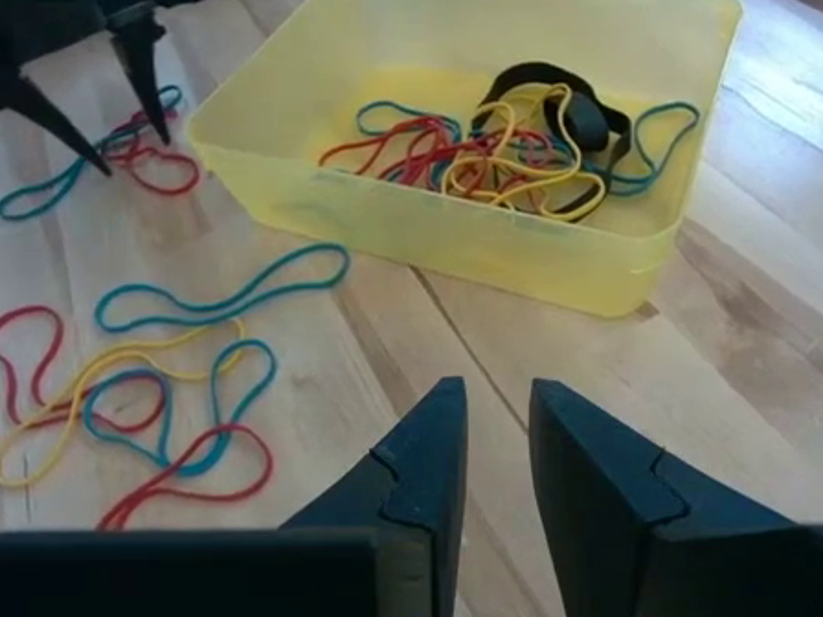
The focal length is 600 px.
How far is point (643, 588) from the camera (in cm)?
6.2
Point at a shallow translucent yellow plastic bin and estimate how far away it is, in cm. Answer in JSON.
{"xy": [406, 41], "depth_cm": 42.1}
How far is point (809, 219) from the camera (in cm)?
30.5
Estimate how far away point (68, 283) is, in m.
0.35
